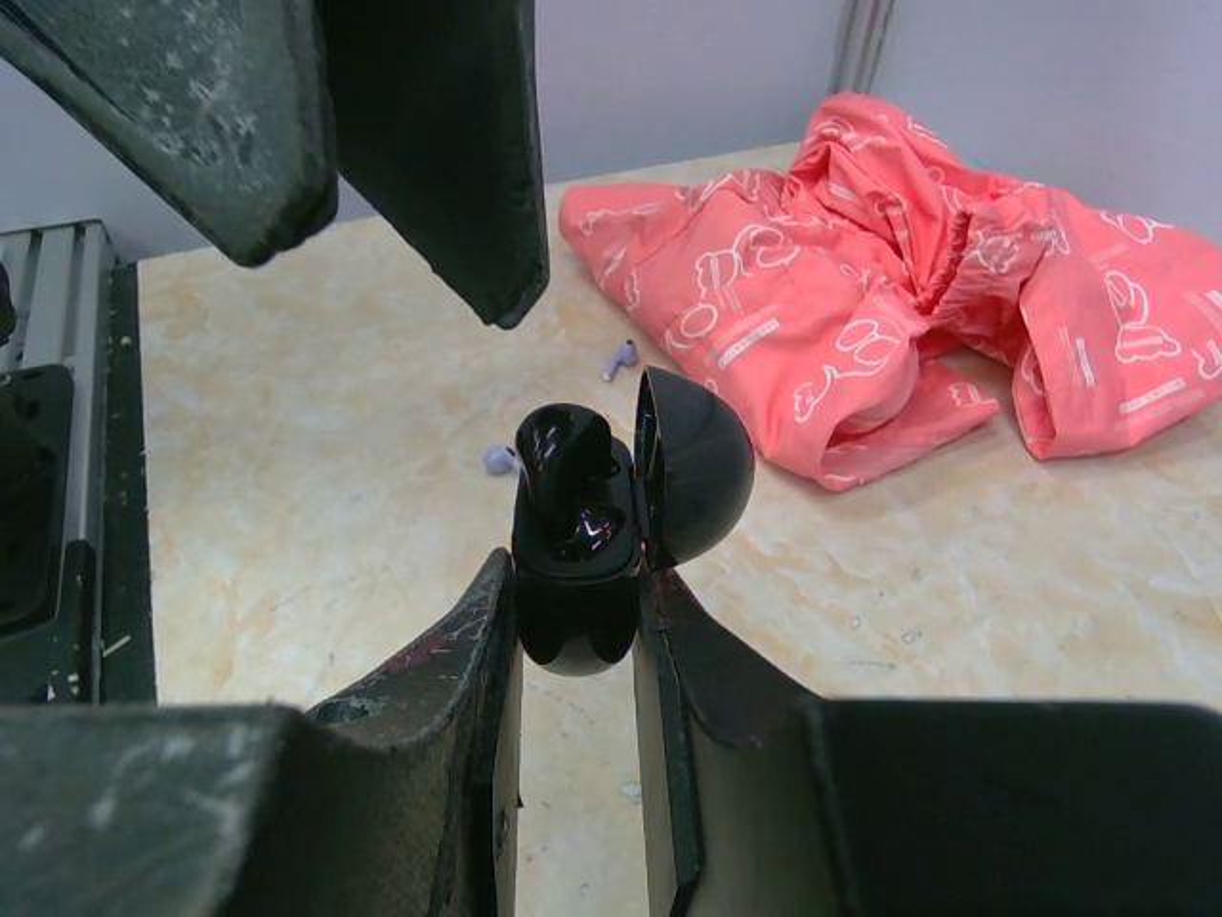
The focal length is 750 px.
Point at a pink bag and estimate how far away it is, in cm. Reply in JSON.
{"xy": [808, 291], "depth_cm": 41.5}
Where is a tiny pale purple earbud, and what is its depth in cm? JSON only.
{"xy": [625, 358], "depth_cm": 47.1}
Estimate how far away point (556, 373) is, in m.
0.471
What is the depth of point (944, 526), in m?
0.388
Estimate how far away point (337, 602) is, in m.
0.346
